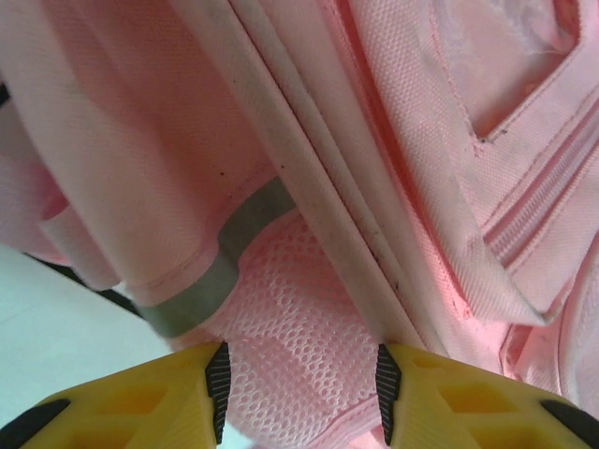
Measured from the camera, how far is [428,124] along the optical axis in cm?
10.3

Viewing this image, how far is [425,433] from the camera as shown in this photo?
0.208 feet

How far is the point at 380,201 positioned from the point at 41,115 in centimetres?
7.8

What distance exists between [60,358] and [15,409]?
19 millimetres

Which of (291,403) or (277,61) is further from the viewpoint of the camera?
(291,403)

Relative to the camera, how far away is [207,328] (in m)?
0.092

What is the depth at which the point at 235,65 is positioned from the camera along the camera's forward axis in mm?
77

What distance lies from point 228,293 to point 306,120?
4.7 centimetres

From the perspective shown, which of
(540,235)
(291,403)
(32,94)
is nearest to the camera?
(32,94)

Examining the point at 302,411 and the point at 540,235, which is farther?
the point at 540,235

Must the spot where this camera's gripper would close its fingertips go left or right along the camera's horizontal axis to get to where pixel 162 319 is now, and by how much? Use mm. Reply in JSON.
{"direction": "left", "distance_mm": 34}

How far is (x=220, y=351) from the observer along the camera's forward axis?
85 mm

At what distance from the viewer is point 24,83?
0.244 ft

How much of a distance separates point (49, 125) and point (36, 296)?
0.229 feet

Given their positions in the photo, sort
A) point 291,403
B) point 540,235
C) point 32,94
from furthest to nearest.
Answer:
point 540,235 → point 291,403 → point 32,94

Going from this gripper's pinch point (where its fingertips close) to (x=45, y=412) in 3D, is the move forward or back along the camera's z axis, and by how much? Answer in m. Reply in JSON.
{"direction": "back", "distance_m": 0.034}

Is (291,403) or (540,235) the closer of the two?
(291,403)

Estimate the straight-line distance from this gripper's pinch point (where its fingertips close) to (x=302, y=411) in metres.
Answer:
0.019

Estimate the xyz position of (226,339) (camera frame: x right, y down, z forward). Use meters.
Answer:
(-0.018, 0.029, 0.095)

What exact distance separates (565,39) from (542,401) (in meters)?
0.151

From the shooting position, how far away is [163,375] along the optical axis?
0.073 meters

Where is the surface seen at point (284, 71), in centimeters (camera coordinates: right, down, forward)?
(-0.3, -3.3, 7.9)

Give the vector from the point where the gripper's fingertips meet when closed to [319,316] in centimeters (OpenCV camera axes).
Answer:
(0.5, -0.9, 0.9)

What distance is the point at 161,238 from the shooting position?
86 mm

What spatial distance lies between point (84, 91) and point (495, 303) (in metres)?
0.130

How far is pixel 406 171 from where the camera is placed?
104 millimetres

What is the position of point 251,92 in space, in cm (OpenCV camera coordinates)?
(-1.0, -2.9, 7.8)
